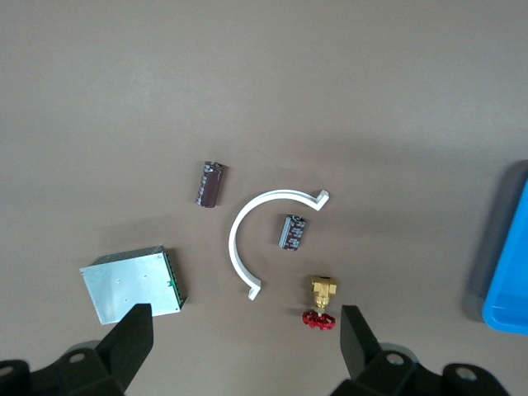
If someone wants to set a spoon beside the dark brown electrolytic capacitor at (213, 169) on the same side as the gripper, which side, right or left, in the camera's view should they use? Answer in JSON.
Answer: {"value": "right"}
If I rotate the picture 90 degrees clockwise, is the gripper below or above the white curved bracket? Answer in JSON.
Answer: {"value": "above"}
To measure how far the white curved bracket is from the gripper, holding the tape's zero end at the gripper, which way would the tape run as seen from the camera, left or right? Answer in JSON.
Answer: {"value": "right"}
